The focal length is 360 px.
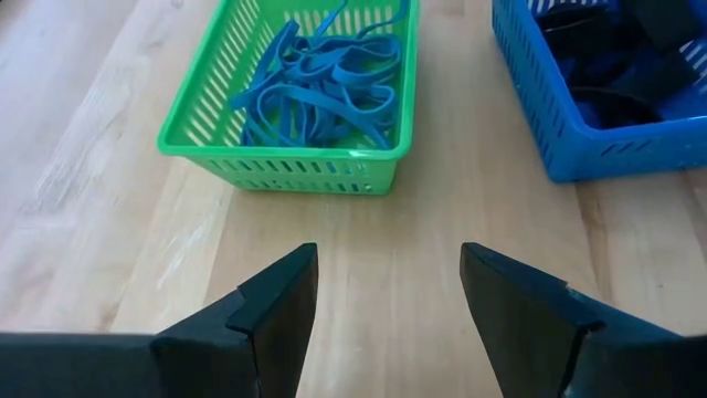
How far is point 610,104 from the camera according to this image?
0.593 feet

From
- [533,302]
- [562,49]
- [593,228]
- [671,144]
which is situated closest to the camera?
[533,302]

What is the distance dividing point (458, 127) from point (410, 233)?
7.4 cm

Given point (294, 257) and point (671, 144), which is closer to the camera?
point (294, 257)

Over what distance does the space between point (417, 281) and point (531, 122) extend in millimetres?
108

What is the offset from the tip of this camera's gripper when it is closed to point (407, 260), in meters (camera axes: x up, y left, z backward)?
(-0.010, -0.015, -0.068)

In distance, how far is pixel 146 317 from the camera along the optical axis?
7.12 inches

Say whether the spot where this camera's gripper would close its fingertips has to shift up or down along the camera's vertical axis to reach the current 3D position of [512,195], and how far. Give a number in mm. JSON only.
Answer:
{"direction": "up", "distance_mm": 23}

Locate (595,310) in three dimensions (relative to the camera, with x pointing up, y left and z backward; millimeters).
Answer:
(-20, -44, -65)

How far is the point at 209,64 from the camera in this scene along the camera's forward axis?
0.189 meters

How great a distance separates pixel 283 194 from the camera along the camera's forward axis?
0.205 metres

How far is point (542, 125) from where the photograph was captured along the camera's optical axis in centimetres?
17.6

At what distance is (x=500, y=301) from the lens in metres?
0.082

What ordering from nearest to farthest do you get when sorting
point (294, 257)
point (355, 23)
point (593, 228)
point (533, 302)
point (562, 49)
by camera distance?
point (533, 302)
point (294, 257)
point (593, 228)
point (562, 49)
point (355, 23)

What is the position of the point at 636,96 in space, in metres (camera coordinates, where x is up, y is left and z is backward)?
(0.054, -0.142, -0.179)

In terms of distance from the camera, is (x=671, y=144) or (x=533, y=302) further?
(x=671, y=144)

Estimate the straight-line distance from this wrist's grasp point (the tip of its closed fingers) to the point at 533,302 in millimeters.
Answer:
47

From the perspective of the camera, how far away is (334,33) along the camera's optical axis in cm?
24.8

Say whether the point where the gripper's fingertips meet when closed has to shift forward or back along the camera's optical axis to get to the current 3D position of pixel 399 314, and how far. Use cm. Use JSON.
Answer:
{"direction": "forward", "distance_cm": 5.6}

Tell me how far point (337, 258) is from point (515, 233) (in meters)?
0.089

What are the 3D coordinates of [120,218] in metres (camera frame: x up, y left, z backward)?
(-0.009, 0.140, -0.212)

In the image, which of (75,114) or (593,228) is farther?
(75,114)

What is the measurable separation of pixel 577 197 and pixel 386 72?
12.0 cm

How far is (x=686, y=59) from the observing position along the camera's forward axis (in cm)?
19.3

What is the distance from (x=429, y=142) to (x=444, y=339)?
4.28 inches

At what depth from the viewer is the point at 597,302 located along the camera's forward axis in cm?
6.9

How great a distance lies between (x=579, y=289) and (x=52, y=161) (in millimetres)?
325
